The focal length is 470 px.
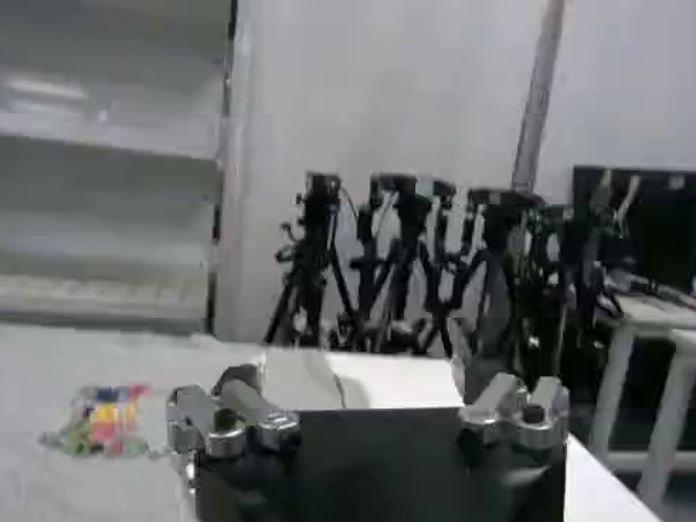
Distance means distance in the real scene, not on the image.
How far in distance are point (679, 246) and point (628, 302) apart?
10.07 inches

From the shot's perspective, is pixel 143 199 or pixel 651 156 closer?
pixel 143 199

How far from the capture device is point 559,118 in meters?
1.805

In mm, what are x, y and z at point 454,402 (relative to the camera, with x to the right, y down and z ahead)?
(129, 171, 564)

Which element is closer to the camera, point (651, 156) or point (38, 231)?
point (38, 231)

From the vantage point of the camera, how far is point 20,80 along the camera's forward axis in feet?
4.186

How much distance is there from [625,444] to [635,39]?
1480 mm

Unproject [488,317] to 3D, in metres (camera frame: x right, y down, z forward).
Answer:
(0.399, 0.159, 1.329)

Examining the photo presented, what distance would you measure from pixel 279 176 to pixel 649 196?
120.0 cm

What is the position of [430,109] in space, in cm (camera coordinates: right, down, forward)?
(29.7, -54.3, 169.9)

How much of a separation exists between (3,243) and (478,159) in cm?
155.5

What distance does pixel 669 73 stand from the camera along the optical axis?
1834 millimetres

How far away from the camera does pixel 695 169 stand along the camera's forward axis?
193.4cm

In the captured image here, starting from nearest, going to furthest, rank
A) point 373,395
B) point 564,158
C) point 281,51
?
point 373,395 < point 281,51 < point 564,158

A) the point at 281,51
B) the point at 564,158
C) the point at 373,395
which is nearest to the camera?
the point at 373,395

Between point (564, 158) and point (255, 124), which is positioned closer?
point (255, 124)

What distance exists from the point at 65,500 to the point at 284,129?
138.2 cm

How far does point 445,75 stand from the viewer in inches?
66.37

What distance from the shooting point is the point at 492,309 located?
133.3 cm

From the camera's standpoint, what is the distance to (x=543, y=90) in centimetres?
176.4

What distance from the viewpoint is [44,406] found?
447 mm

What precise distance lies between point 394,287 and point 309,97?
28.50 inches

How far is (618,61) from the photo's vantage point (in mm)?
1791
